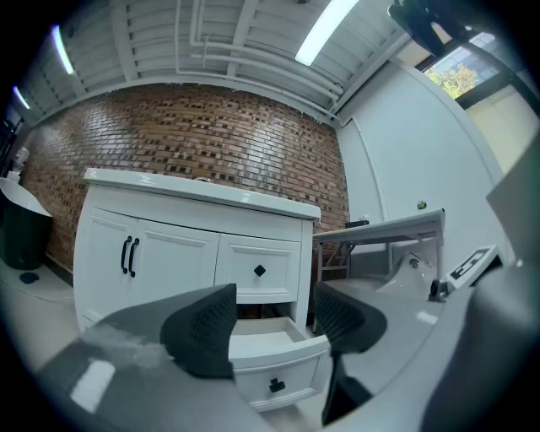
How far does the camera sit from point (349, 116)?
[a] 60 cm [b] 127 cm [c] 582 cm [d] 272 cm
Answer: [b] 127 cm
How far does the camera sit from point (369, 198)?
[a] 105 cm [b] 181 cm [c] 61 cm [d] 35 cm
Answer: [a] 105 cm
How far does the camera sit from point (318, 292)?
[a] 35 cm [b] 8 cm [c] 17 cm [d] 4 cm
Answer: [b] 8 cm
How far does the camera sit from point (335, 325)?
[a] 12 cm [b] 24 cm [c] 3 cm [d] 6 cm
Answer: [d] 6 cm
How far does the camera sit from point (164, 261)?
[a] 31 cm [b] 50 cm [c] 80 cm [d] 128 cm
Answer: [a] 31 cm
How far does the camera sit from point (267, 299)?
[a] 25 cm [b] 38 cm [c] 16 cm
Answer: [b] 38 cm
